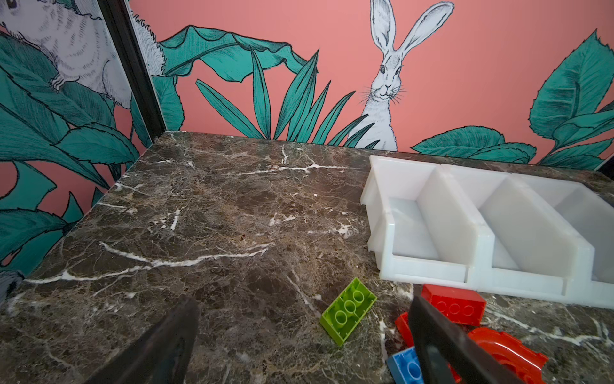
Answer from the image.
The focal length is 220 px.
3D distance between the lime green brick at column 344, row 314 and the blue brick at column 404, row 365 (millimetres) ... 68
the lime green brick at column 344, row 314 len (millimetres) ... 67
